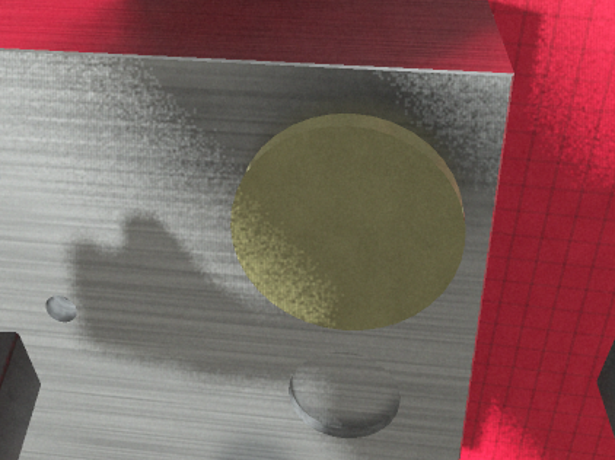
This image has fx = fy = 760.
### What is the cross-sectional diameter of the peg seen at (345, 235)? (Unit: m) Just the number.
0.050

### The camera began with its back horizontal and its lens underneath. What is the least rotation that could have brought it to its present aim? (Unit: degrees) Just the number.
31

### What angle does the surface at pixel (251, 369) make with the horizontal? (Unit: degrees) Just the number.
0

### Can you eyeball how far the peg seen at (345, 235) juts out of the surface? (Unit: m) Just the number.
0.007

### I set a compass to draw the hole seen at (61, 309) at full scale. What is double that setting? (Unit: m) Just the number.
0.008

